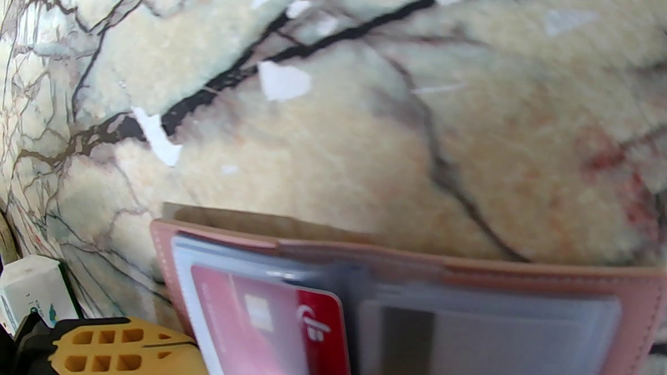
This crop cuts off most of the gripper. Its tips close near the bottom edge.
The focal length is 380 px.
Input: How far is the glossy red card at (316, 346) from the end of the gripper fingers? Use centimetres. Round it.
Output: 1 cm
